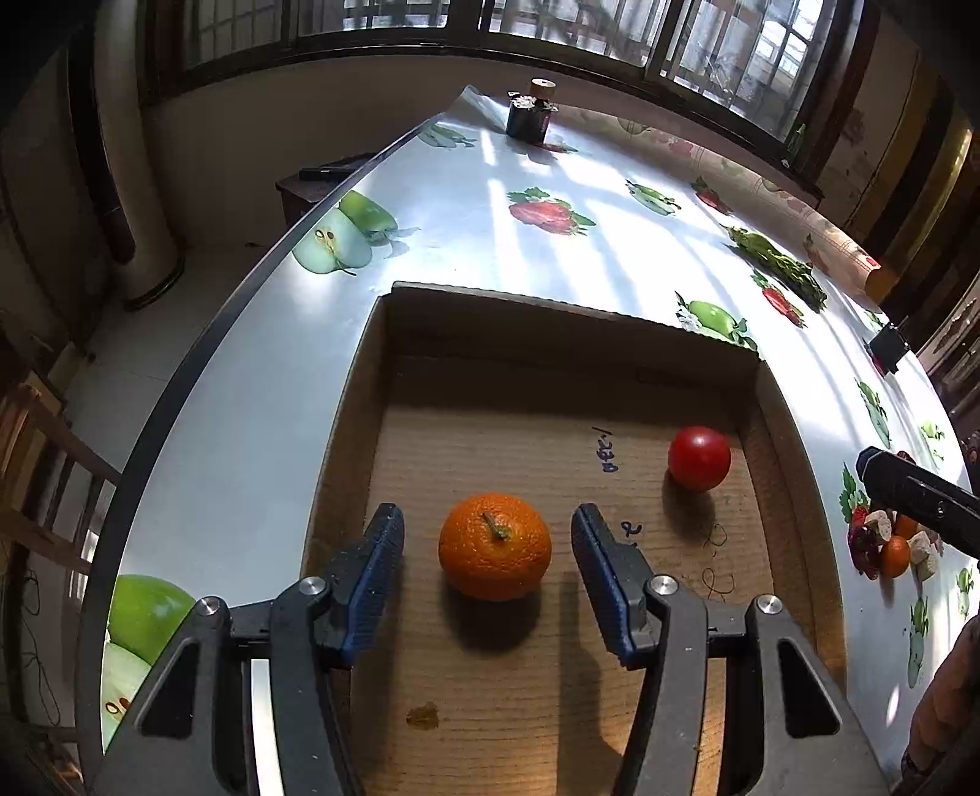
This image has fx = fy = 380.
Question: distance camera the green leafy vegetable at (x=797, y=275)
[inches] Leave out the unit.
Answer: 12.9

